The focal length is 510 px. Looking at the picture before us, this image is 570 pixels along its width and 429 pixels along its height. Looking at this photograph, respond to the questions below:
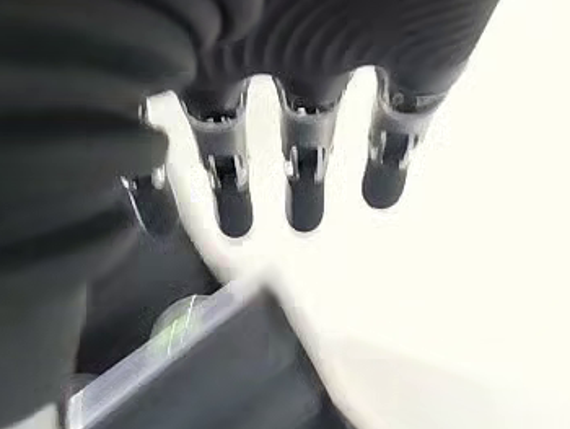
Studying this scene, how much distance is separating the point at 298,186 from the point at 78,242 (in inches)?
4.71

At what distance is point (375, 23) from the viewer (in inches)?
3.31

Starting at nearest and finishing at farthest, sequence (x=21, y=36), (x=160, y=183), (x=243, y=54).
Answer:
(x=21, y=36), (x=243, y=54), (x=160, y=183)

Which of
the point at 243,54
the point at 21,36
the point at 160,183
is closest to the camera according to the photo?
the point at 21,36

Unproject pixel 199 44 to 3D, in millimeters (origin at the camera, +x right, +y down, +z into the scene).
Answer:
(-10, -20, 67)

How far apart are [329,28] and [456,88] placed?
0.400 metres

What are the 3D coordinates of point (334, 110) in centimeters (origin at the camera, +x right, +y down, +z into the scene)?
(1.2, -2.4, 12.9)

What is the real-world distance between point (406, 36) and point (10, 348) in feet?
0.239

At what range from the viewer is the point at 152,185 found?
0.162 m

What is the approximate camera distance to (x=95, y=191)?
5.7 cm

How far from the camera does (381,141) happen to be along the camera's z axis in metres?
0.144

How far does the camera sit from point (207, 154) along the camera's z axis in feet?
0.520

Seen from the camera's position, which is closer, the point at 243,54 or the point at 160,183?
the point at 243,54

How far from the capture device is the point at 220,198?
0.170 m

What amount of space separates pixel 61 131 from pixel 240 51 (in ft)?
0.136

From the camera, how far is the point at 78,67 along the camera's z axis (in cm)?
5.2

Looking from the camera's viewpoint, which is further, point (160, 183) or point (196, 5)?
point (160, 183)

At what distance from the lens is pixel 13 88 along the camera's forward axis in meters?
0.048

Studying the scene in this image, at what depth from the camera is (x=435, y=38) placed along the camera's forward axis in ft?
0.290

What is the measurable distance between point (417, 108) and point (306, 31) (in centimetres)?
4.1

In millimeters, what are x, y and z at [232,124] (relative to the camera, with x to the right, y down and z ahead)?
(-14, -23, 145)

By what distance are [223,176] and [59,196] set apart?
11.7 cm

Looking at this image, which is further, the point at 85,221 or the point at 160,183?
the point at 160,183
